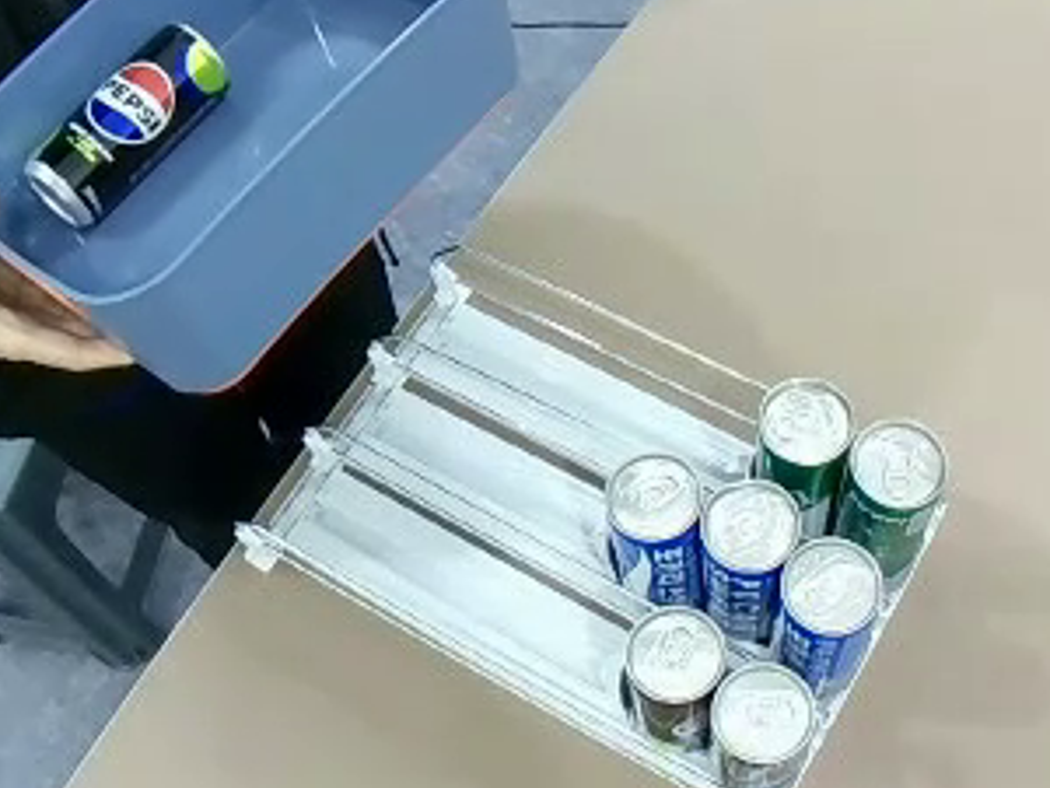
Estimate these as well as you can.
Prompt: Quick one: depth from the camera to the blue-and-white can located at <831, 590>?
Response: About 61.5 cm.

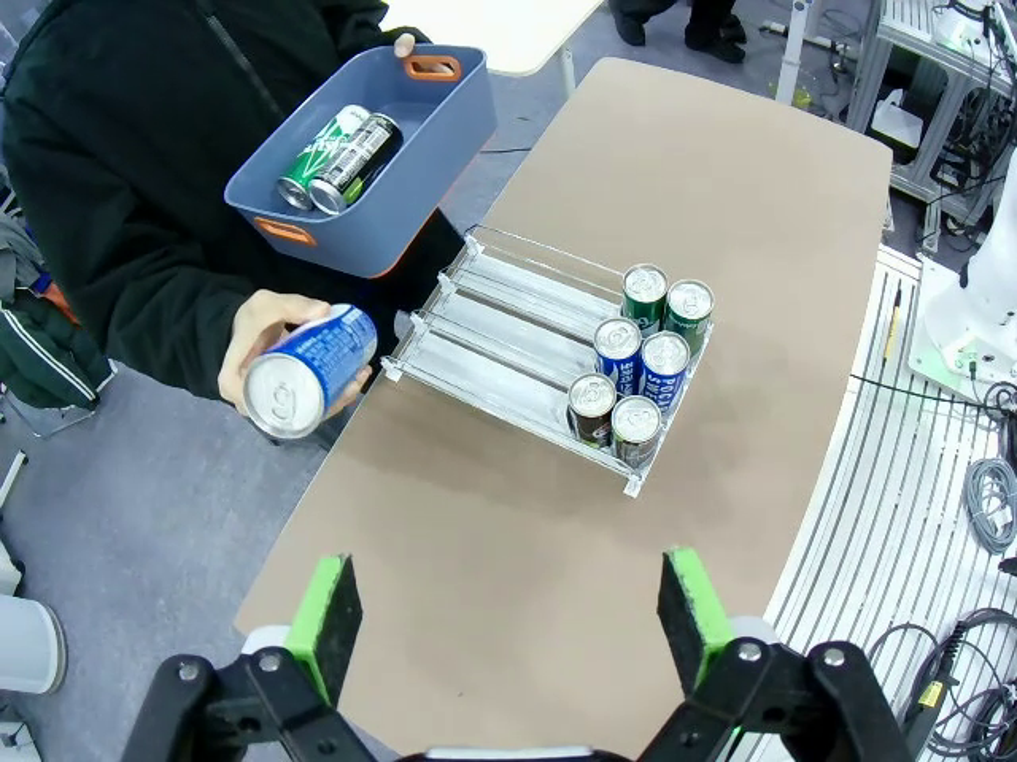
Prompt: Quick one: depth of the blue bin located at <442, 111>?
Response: About 52.8 cm.

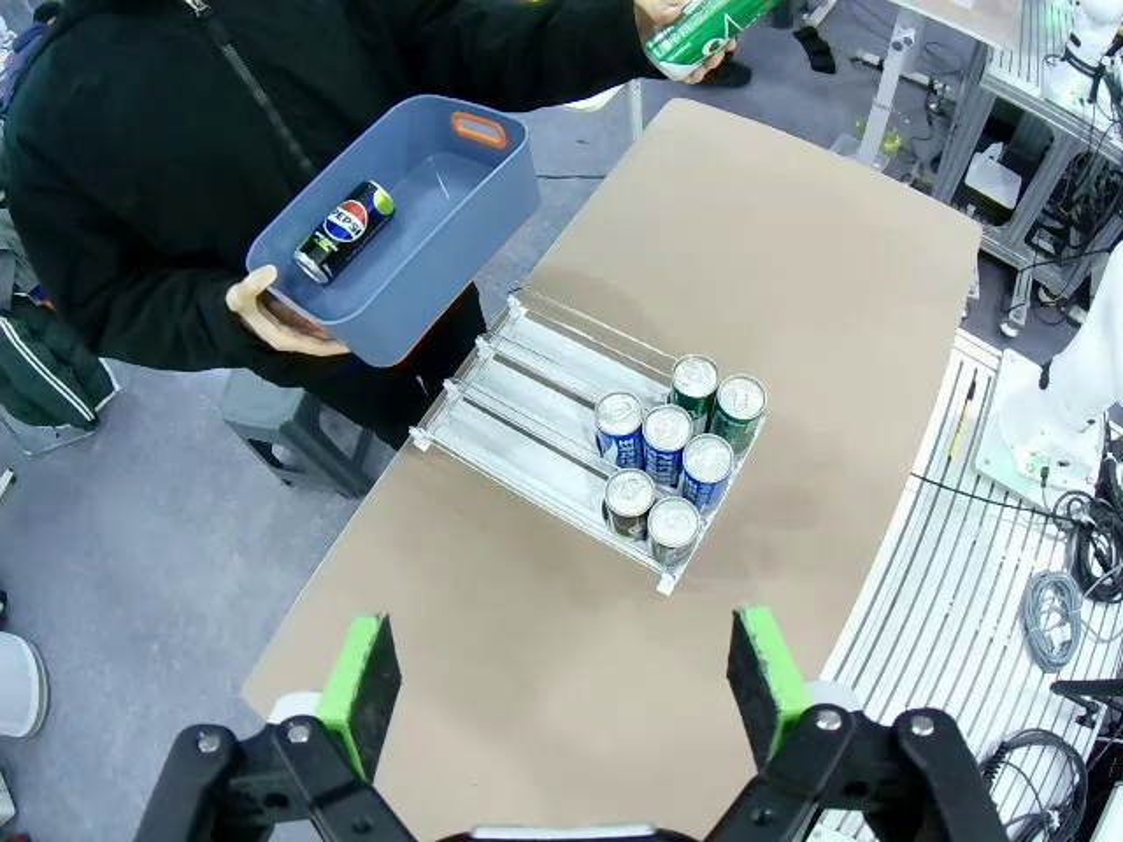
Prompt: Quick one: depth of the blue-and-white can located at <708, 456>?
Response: About 61.6 cm.

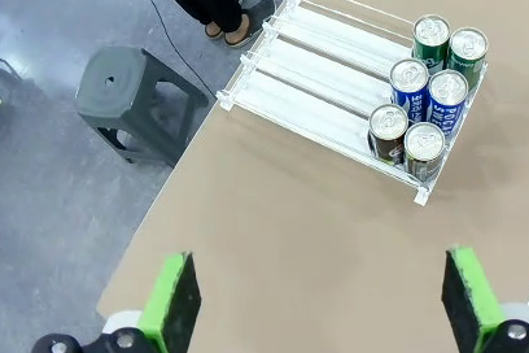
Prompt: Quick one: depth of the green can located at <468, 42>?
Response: About 60.6 cm.

